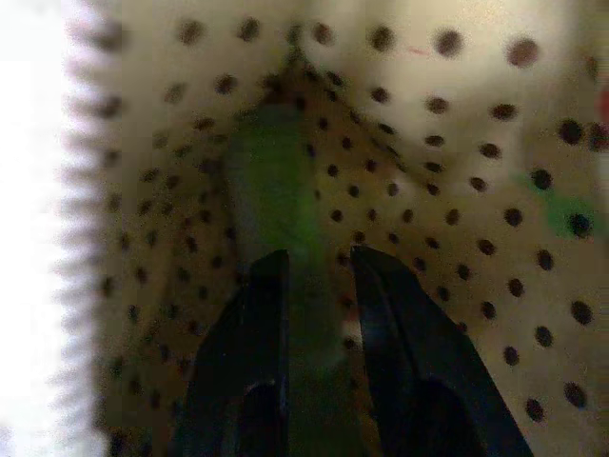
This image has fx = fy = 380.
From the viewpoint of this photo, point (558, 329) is 8.0 cm away.
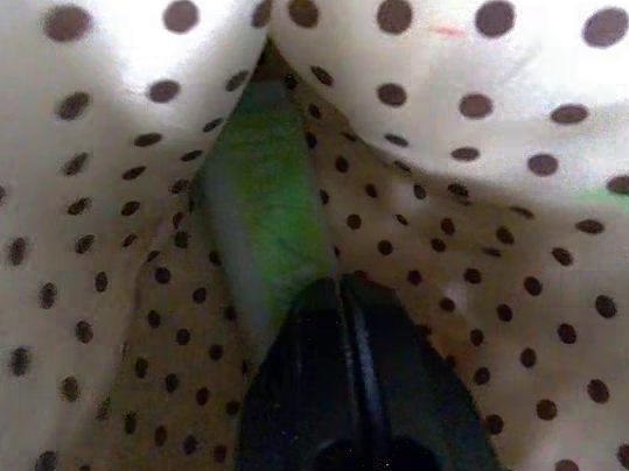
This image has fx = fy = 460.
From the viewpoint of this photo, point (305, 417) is 6.1 cm away.
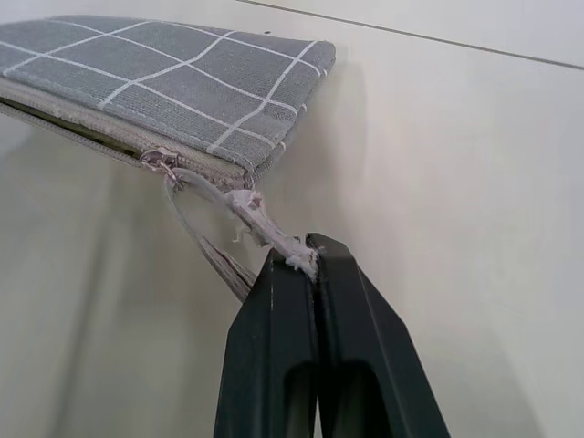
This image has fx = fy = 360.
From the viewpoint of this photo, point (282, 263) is 7.4 cm away.
